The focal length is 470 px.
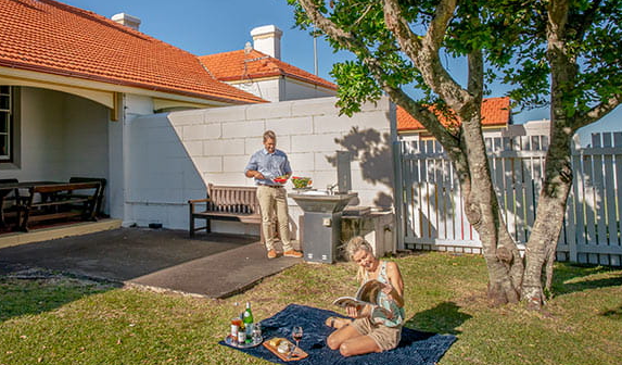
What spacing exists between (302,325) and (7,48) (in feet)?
24.9

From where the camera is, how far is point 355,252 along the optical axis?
3590 millimetres

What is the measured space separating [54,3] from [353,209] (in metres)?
12.6

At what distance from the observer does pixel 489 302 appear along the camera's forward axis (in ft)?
15.8

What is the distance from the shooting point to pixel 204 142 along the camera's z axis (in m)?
9.14

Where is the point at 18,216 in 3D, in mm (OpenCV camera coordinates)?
(-5432, 638, 8325)

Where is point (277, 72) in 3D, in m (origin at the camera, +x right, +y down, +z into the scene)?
(-1.26, -4.09, 17.03)

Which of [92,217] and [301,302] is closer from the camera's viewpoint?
[301,302]

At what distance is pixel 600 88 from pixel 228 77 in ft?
50.7

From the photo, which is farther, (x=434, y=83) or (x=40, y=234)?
(x=40, y=234)

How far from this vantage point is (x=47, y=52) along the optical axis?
29.2 feet

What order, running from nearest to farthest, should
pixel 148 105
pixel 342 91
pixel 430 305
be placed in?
1. pixel 430 305
2. pixel 342 91
3. pixel 148 105

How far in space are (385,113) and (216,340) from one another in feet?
15.2

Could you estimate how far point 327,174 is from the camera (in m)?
7.82

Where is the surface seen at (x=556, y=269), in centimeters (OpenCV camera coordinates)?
(307, 109, 615)

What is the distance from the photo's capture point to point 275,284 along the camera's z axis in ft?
18.3

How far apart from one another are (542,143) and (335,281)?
3497 mm

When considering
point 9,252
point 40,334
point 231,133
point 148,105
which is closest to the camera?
point 40,334

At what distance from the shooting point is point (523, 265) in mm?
4850

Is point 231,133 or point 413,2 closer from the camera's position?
point 413,2

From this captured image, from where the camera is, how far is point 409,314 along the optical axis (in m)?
4.52

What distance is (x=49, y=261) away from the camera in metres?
6.59

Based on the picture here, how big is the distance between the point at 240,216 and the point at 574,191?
5055 millimetres
